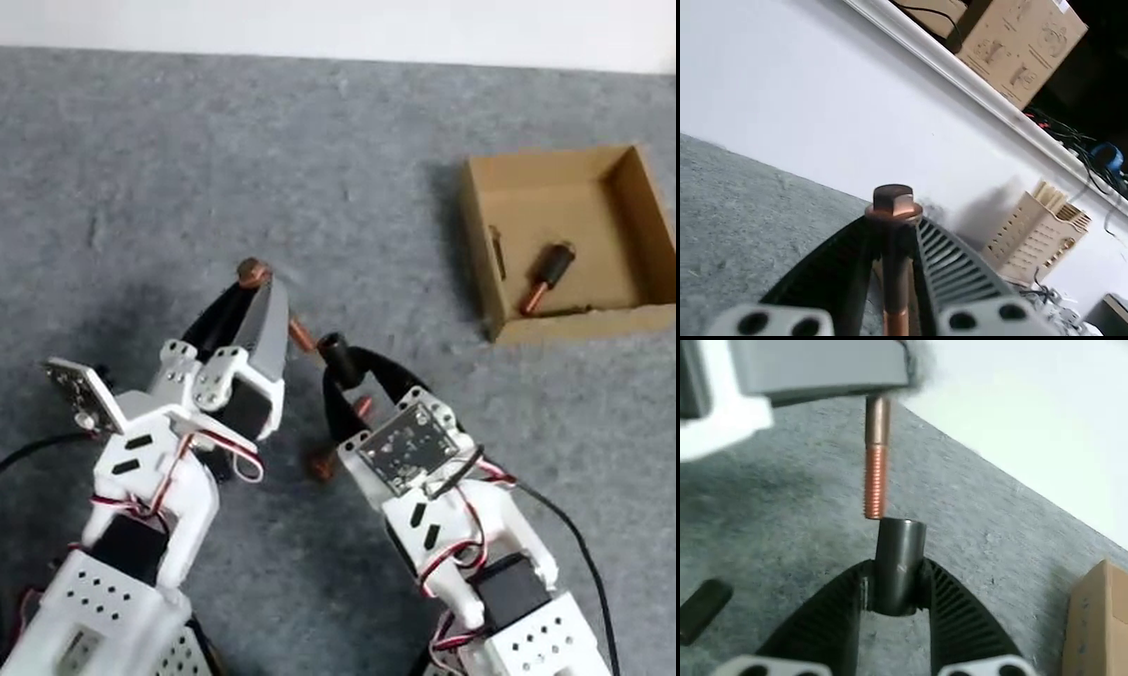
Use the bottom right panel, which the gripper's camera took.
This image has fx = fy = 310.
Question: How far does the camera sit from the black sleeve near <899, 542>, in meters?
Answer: 0.122 m

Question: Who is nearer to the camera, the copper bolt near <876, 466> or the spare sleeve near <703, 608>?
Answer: the copper bolt

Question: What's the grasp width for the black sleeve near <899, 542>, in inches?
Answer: 0.7 in

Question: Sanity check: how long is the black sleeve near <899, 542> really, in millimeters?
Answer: 37 mm

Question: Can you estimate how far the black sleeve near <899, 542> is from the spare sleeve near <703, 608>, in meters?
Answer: 0.136 m

